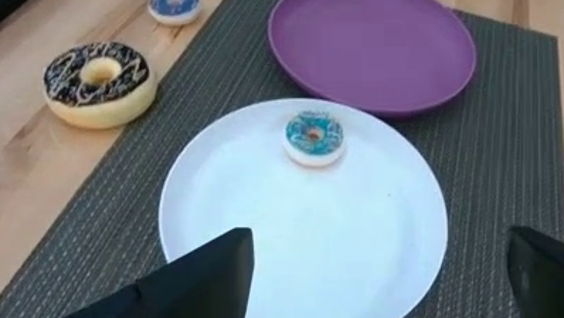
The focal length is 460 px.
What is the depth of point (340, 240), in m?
0.324
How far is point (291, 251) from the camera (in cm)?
31.4
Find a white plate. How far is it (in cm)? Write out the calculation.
Location: (346, 220)
Edges: (211, 123), (403, 316)
Apparent size = sqrt((403 - 211)^2 + (316 - 123)^2) = 272 px
True size ≈ 19.5 cm
Distance from the camera = focal length * true size / apparent size = 460 * 19.5 / 272 = 33.0 cm
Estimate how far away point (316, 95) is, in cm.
38.9
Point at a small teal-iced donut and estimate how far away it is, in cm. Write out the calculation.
Location: (315, 135)
Edges: (285, 139), (343, 139)
Apparent size = 343 - 285 = 58 px
True size ≈ 4.5 cm
Distance from the camera = focal length * true size / apparent size = 460 * 4.5 / 58 = 35.7 cm
